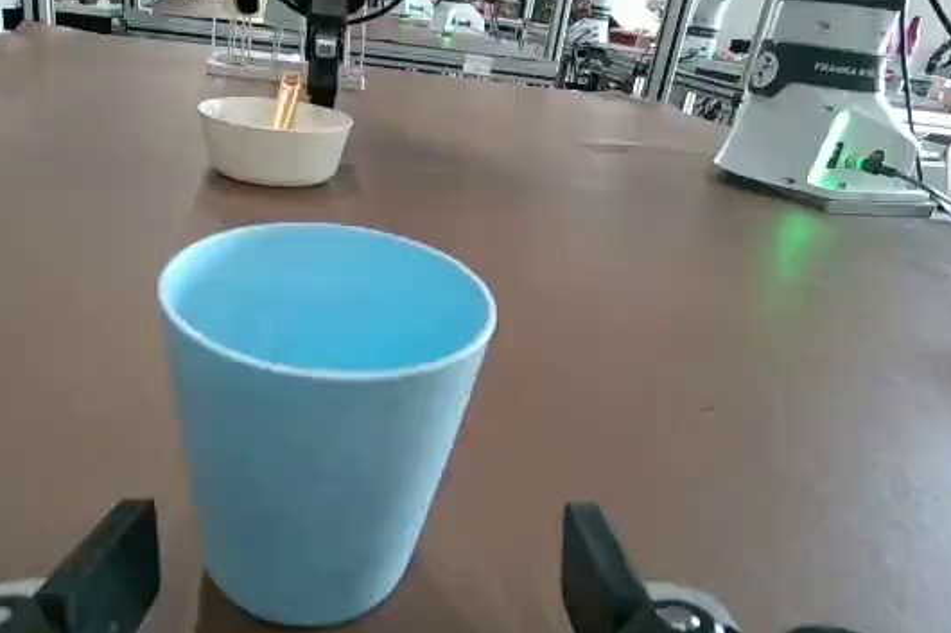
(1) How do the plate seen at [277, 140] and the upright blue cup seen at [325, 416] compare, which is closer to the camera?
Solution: The upright blue cup is closest.
